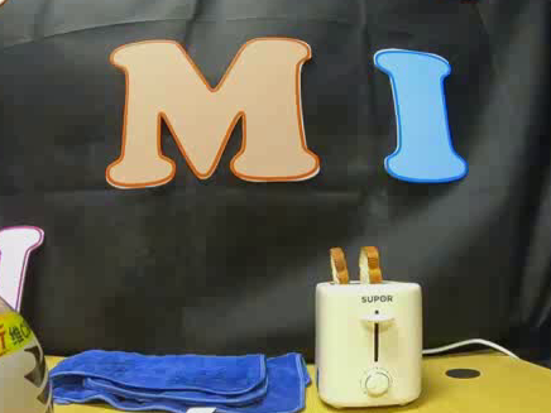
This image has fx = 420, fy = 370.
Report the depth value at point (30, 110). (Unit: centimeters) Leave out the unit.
70.4
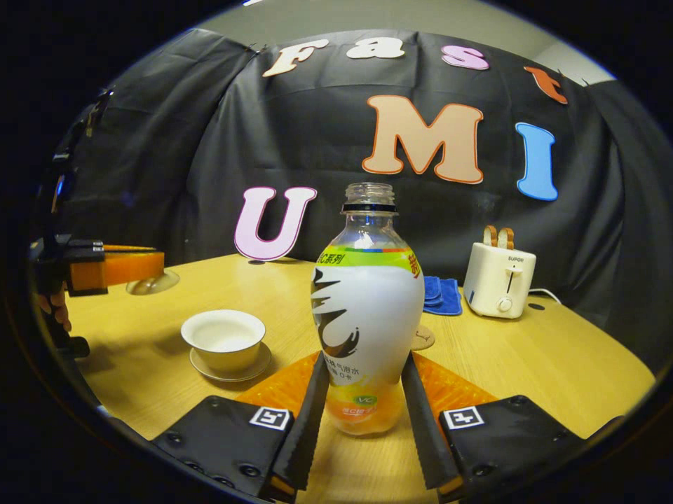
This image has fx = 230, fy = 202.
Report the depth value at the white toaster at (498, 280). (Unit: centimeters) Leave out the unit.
36.2
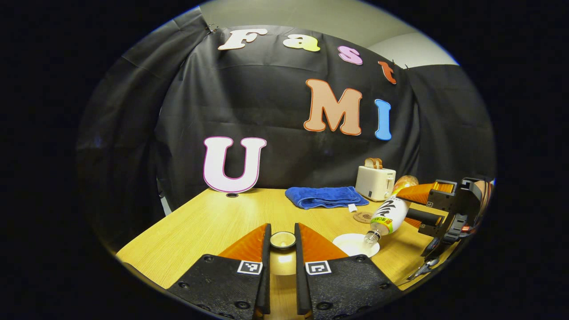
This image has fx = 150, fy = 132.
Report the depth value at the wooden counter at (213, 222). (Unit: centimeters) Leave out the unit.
30.6
